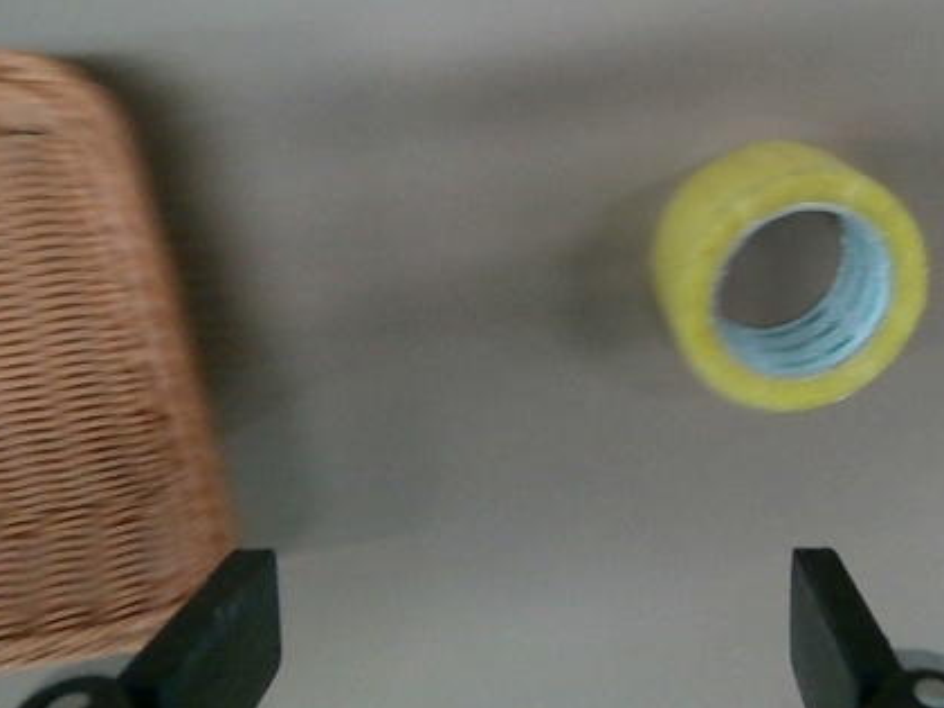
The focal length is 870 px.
From the fingertips, the distance to the brown basket near (48, 509) comes to 329 mm.
